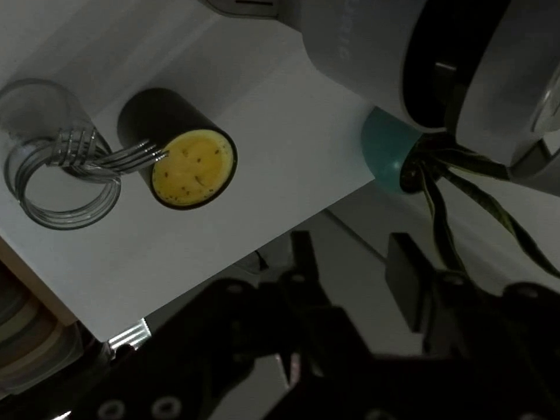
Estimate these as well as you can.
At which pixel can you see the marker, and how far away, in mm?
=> I don't see any marker in this image.
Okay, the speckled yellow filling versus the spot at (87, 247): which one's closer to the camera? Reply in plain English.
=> The speckled yellow filling, I think.
